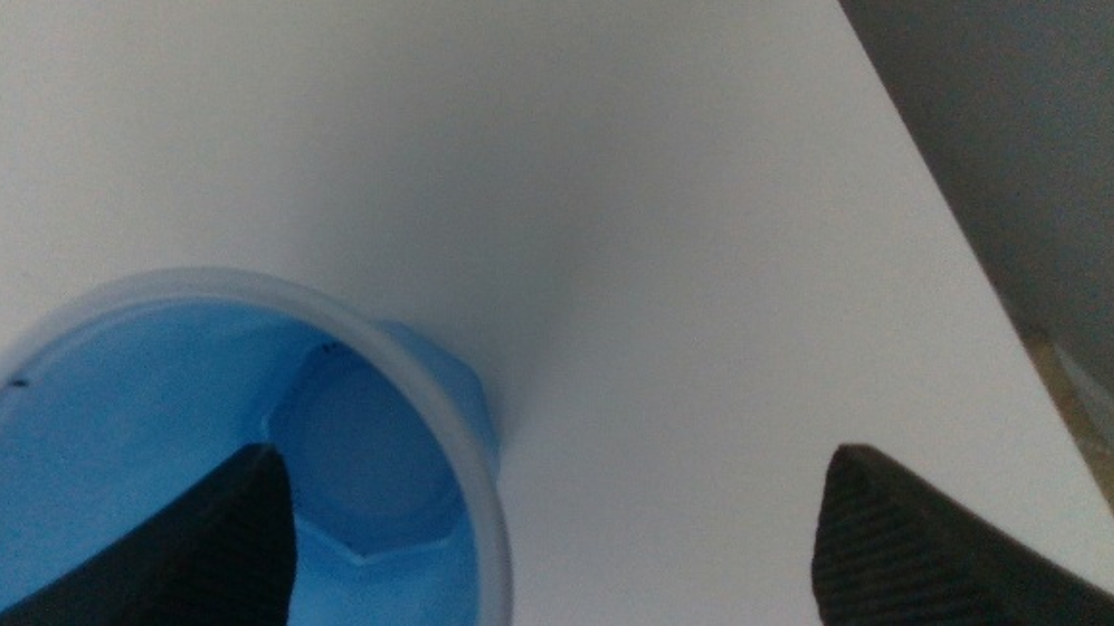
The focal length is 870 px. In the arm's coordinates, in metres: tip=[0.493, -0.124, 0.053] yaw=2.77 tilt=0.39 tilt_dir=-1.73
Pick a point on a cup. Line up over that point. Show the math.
Cup: at (120, 417)
Spot straight below the gripper: (558, 457)
Offset right in the image ≈ -0.060 m
Offset up in the image ≈ 0.014 m
Image right, in the arm's axes = (cos(yaw), sin(yaw)) = (cos(2.77), sin(2.77)) = (-0.932, 0.363)
Image up, in the arm's axes = (-sin(yaw), cos(yaw)) = (-0.363, -0.932)
Move = offset right × image right + offset up × image up = -0.060 × (-0.932, 0.363) + 0.014 × (-0.363, -0.932) = (0.051, -0.035) m
Goal = tip + move = (0.493, -0.124) + (0.051, -0.035) = (0.544, -0.159) m
Length of the move = √(0.051² + (-0.035)²) = 0.062 m
Already lined up (within 0.02 m)? 0.062 ≥ 0.02, so no
